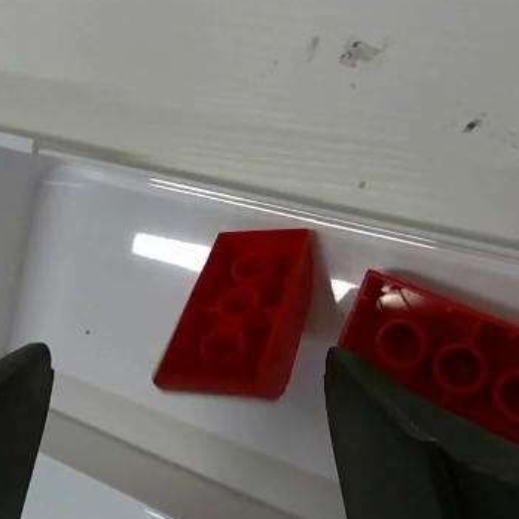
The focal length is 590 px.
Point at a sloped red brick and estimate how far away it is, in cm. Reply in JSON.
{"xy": [241, 314], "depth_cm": 17.6}
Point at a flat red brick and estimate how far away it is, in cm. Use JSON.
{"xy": [478, 369], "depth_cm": 15.0}
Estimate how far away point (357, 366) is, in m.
0.126
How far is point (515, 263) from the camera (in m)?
0.166
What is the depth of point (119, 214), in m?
0.222
